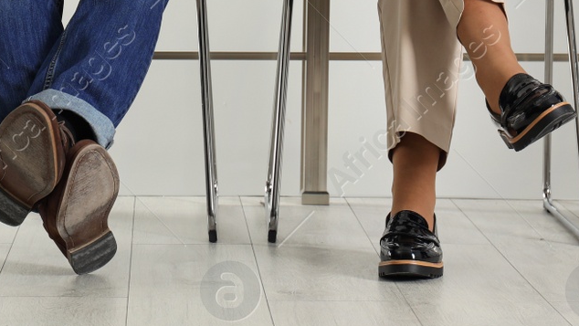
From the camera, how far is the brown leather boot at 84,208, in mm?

Approximately 2490 mm

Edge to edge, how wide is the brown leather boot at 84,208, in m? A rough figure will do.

Approximately 0.10 m

